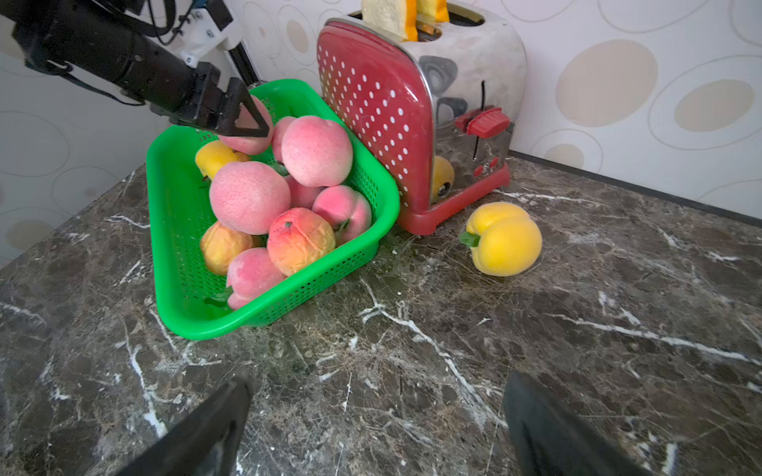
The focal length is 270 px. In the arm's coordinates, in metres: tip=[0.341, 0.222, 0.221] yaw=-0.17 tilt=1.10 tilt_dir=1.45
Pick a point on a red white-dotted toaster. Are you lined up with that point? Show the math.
Red white-dotted toaster: at (372, 116)
Where the gripper would land if lowered straight down: (403, 425)
Error right in the picture ≈ -0.016 m
Error up in the picture ≈ 0.266 m
Picture right, in the arm's axes = (cos(yaw), sin(yaw)) = (cos(-0.17), sin(-0.17)) = (0.986, -0.169)
Picture up, in the arm's axes = (-sin(yaw), cos(yaw)) = (0.169, 0.986)
Move = error right · picture right + error up · picture up = -0.016 · (0.986, -0.169) + 0.266 · (0.169, 0.986) = (0.029, 0.265) m
New position = tip + move = (0.341, 0.222) + (0.029, 0.265) = (0.370, 0.487) m
Length of the move = √(0.029² + 0.265²) = 0.267 m
Lined up (within 0.02 m)? 0.267 ≥ 0.02, so no
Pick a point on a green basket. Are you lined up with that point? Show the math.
Green basket: at (206, 329)
Where the gripper would land if lowered straight down: (403, 425)
Error right in the picture ≈ -0.168 m
Error up in the picture ≈ 0.061 m
Picture right, in the arm's axes = (cos(yaw), sin(yaw)) = (cos(-0.17), sin(-0.17)) = (0.986, -0.169)
Picture up, in the arm's axes = (-sin(yaw), cos(yaw)) = (0.169, 0.986)
Move = error right · picture right + error up · picture up = -0.168 · (0.986, -0.169) + 0.061 · (0.169, 0.986) = (-0.155, 0.089) m
New position = tip + move = (0.341, 0.222) + (-0.155, 0.089) = (0.186, 0.311) m
Length of the move = √((-0.155)² + 0.089²) = 0.179 m
Lined up (within 0.02 m)? 0.179 ≥ 0.02, so no
